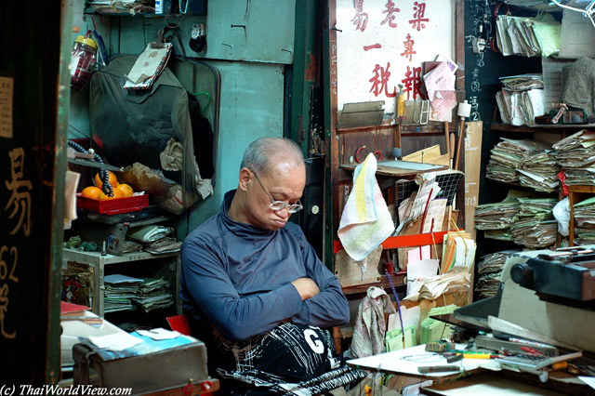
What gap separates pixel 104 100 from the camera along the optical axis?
5559mm

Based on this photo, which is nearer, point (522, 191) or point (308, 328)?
point (308, 328)

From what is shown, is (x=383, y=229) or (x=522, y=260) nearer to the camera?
(x=522, y=260)

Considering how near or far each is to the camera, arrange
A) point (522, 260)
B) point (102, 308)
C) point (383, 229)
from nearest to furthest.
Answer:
point (522, 260)
point (383, 229)
point (102, 308)

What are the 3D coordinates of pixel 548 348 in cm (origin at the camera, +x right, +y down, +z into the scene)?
(92, 55, 256)

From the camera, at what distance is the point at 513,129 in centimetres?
536

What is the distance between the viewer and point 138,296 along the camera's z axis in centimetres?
512

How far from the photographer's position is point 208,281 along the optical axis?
3201 mm

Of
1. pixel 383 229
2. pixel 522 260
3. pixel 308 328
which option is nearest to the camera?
pixel 522 260

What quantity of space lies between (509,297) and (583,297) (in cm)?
39

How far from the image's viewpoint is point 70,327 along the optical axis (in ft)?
7.48

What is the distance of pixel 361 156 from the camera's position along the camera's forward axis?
4316 mm

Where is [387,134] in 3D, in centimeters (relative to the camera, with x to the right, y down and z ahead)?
(57, -40, 444)

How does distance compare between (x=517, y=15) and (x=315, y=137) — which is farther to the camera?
(x=517, y=15)

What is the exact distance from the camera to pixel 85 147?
18.9 ft

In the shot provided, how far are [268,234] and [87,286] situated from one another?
1914 mm

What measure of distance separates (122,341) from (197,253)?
1149 millimetres

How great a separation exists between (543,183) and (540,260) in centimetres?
270

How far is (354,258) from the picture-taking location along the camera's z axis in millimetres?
4121

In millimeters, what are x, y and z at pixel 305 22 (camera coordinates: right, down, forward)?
(49, -1078, 4305)

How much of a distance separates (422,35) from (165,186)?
2151 millimetres

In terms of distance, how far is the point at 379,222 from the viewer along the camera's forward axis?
13.3ft

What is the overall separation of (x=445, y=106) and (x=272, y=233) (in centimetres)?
180
